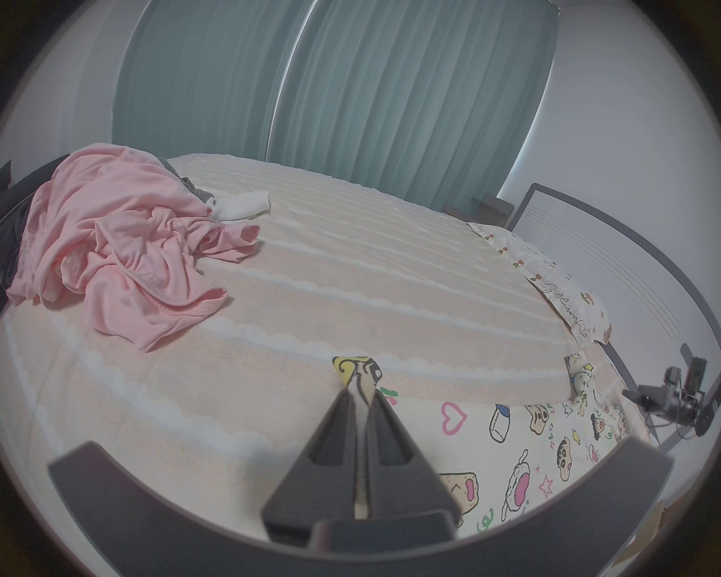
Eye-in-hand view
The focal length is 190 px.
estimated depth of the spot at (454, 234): 0.671 meters.
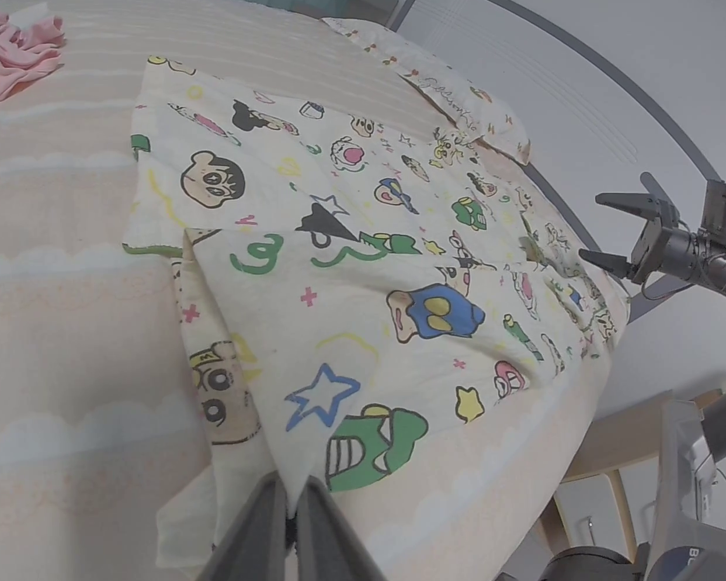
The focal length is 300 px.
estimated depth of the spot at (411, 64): 0.757 meters.
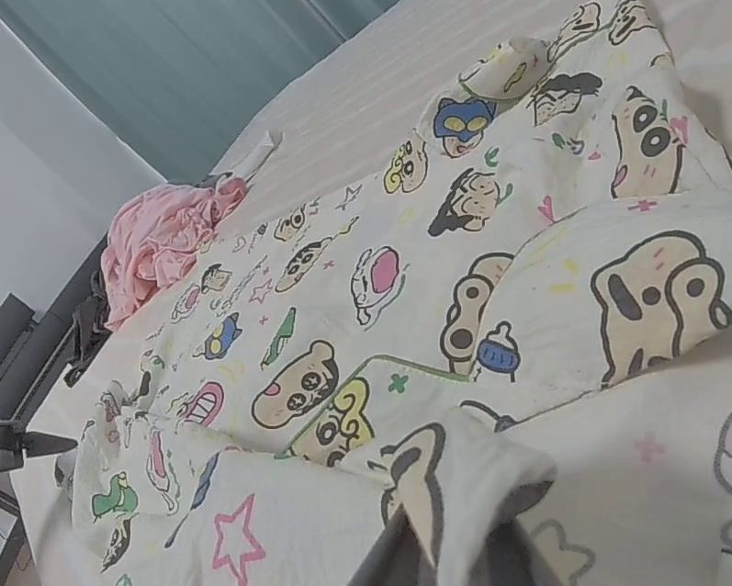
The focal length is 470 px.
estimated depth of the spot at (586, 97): 0.196 meters.
